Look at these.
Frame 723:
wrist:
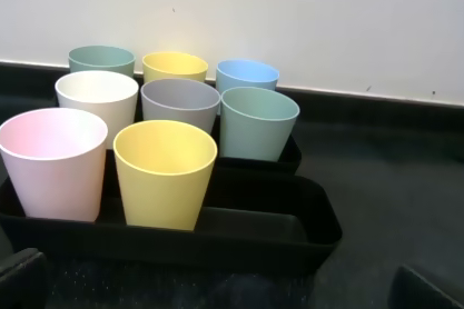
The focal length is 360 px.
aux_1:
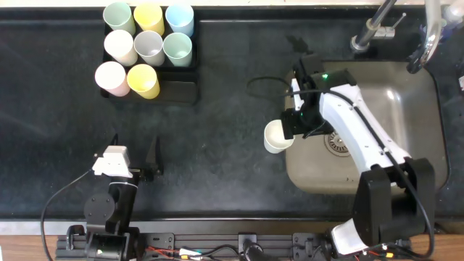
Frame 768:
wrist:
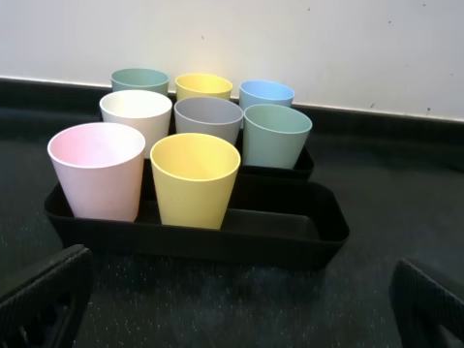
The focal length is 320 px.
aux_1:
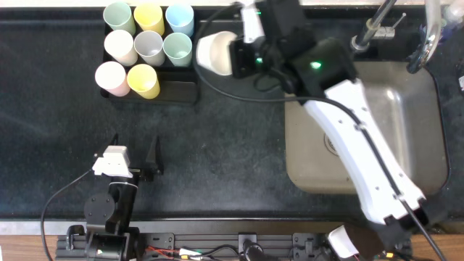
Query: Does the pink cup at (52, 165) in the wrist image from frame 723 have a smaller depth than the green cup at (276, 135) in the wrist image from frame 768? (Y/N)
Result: Y
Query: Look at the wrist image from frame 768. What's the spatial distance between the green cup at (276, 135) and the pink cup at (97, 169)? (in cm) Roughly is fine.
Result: about 17 cm
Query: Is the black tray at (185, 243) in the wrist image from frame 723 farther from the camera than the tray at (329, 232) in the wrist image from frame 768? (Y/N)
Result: N
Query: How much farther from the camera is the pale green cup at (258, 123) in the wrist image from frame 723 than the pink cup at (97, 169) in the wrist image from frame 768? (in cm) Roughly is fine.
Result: 9 cm
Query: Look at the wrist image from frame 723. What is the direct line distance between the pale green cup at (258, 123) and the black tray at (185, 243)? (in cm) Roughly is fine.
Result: about 13 cm
